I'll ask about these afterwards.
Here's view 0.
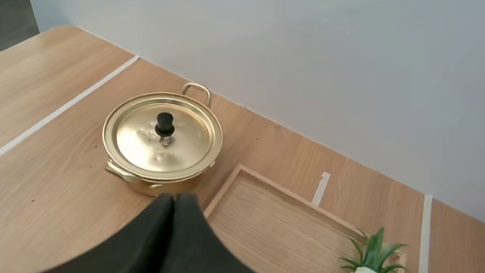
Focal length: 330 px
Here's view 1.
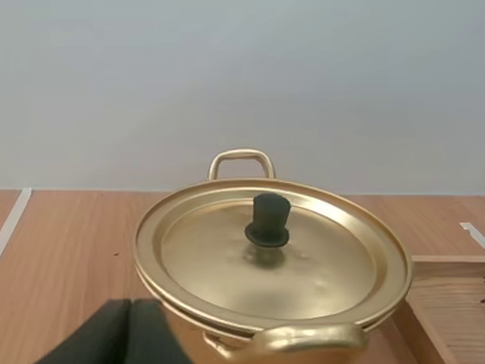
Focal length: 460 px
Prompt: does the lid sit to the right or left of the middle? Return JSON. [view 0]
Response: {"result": "left"}

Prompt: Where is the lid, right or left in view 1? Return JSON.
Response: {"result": "right"}

